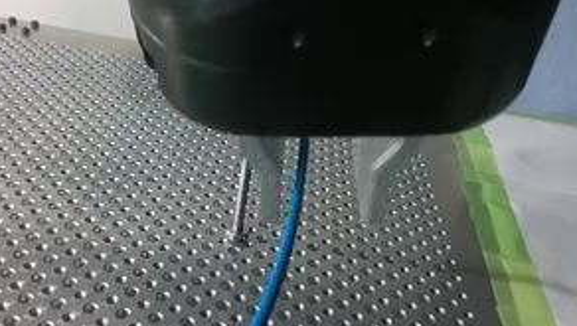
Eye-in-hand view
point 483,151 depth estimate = 26 in
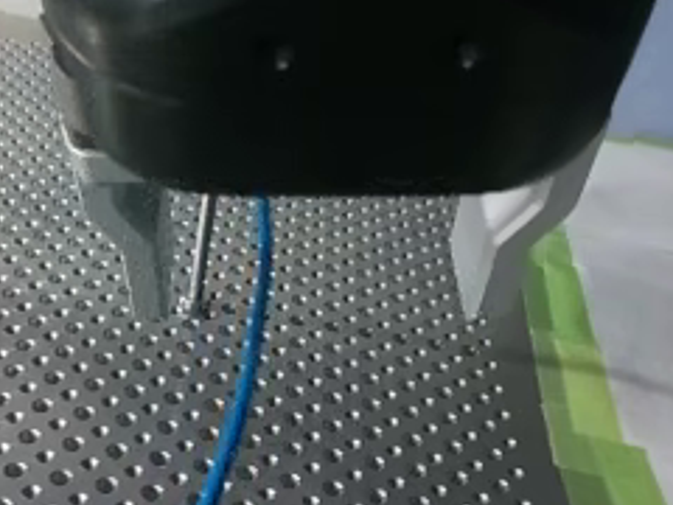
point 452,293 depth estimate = 21 in
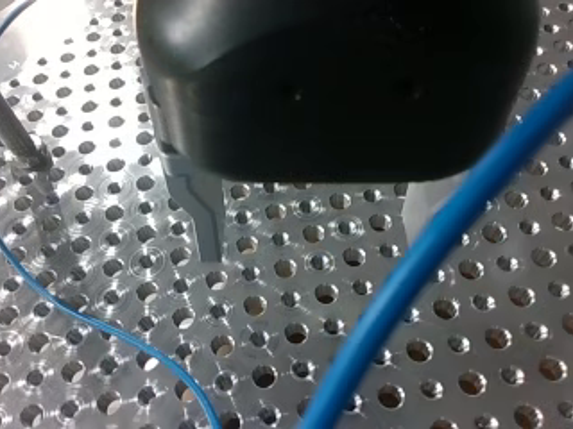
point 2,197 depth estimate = 10 in
